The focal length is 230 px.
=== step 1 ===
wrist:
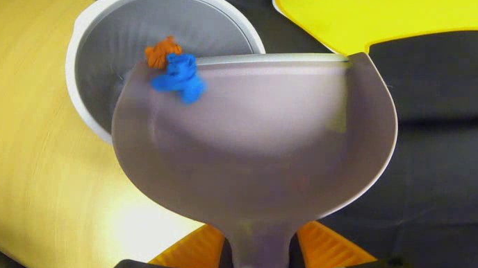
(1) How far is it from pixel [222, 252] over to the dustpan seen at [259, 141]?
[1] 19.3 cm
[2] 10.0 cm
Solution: 2
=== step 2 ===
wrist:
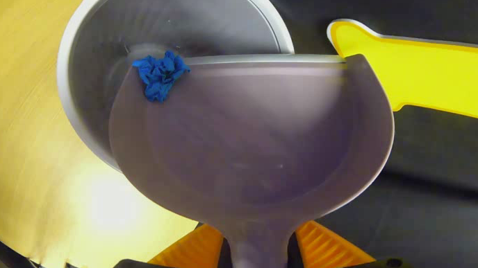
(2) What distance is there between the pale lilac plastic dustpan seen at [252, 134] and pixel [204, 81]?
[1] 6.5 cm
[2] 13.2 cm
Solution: 1
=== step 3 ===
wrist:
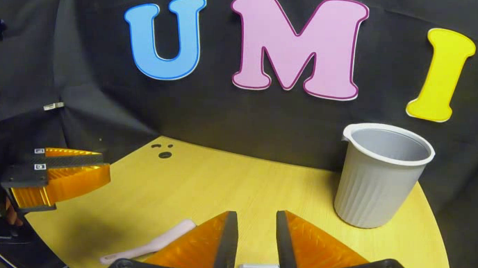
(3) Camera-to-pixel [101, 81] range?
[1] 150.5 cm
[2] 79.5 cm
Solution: 2
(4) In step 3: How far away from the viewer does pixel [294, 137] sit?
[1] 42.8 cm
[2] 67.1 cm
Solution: 2
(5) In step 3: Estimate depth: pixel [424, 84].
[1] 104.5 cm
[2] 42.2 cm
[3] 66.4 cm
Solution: 2
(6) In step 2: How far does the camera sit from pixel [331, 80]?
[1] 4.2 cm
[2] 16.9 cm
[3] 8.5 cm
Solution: 2
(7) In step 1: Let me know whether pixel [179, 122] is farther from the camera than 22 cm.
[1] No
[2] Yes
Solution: 1
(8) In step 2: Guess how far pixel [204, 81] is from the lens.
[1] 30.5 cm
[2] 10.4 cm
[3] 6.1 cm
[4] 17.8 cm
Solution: 4
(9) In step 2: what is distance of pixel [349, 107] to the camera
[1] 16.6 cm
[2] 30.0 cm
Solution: 1
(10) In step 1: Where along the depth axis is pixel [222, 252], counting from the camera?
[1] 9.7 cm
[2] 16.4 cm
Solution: 1
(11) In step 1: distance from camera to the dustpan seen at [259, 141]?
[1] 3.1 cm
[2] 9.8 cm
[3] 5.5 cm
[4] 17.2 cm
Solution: 4
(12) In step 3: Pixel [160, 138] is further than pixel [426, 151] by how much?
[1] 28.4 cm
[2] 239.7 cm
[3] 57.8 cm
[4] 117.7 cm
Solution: 3
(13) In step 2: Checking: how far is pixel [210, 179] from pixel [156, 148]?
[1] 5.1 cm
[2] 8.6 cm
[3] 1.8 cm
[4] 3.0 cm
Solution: 1
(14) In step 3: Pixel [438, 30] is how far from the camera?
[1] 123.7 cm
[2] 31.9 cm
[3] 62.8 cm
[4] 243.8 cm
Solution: 2
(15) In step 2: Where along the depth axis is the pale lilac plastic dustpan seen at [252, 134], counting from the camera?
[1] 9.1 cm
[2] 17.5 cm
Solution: 2
